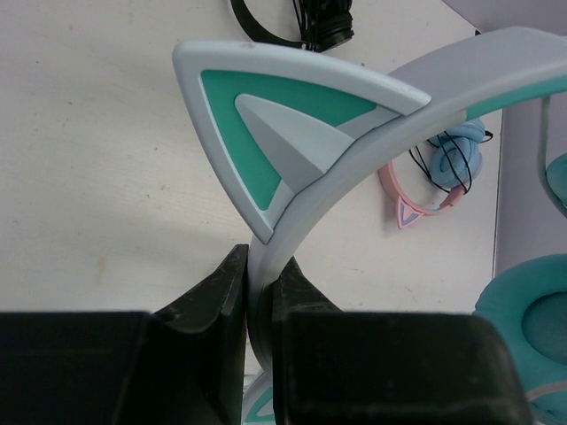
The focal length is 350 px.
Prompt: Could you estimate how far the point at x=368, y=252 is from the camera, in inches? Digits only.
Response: 21.2

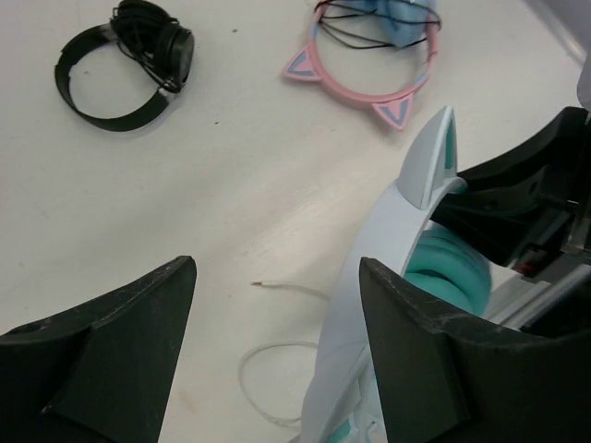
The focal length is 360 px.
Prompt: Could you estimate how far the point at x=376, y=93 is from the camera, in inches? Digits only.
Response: 19.3

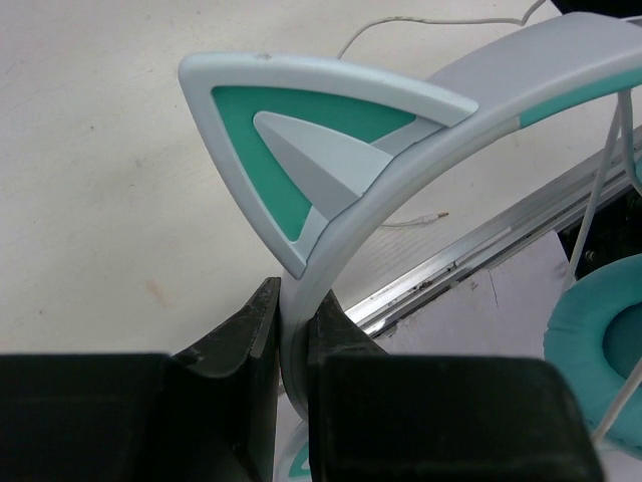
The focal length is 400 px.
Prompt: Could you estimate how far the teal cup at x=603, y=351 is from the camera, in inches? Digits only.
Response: 6.3

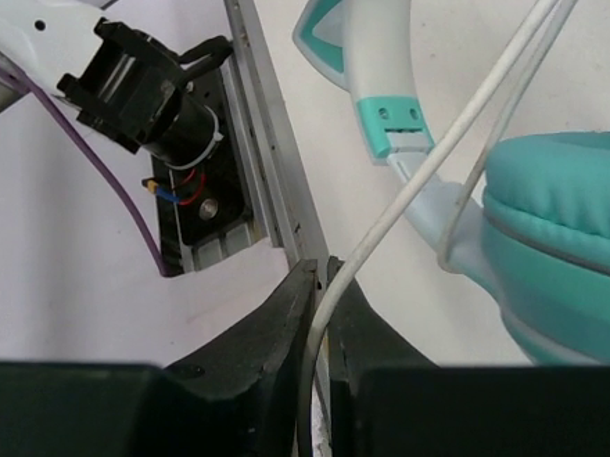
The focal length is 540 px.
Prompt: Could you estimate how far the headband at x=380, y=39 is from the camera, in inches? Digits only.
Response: 7.8

